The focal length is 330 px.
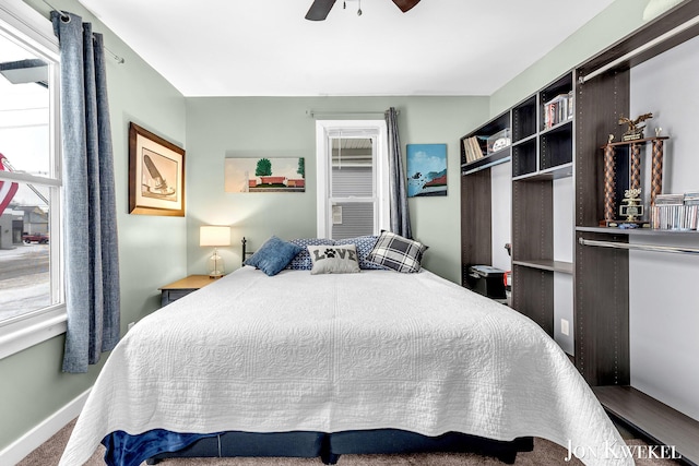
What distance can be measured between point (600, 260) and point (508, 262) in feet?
4.35

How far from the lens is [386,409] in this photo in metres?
1.37

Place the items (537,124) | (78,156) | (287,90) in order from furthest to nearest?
(287,90) → (537,124) → (78,156)

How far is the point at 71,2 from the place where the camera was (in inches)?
81.7

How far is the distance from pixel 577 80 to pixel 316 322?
2042 millimetres

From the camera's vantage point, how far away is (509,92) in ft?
11.0

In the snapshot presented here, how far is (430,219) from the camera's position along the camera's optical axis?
370 cm

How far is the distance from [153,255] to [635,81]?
3.75m

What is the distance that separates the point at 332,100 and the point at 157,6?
1.84 meters

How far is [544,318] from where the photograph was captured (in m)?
2.71

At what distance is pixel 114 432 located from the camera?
1400 millimetres

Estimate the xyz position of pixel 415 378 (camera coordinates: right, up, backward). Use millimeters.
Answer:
(270, -594, -1364)

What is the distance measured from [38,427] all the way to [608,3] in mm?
4183

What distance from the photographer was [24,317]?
5.78ft

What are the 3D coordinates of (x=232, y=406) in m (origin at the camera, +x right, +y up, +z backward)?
(-0.48, -0.71, -1.36)

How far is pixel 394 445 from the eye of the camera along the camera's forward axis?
4.81 feet

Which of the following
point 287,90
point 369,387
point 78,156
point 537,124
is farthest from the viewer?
point 287,90

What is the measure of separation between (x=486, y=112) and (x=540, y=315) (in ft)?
7.35

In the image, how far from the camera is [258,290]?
212 centimetres

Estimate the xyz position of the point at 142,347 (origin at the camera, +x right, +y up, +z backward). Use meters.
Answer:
(-0.84, -0.47, -1.36)

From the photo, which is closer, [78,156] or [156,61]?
[78,156]

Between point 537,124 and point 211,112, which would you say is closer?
point 537,124

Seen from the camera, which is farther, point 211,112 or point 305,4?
point 211,112
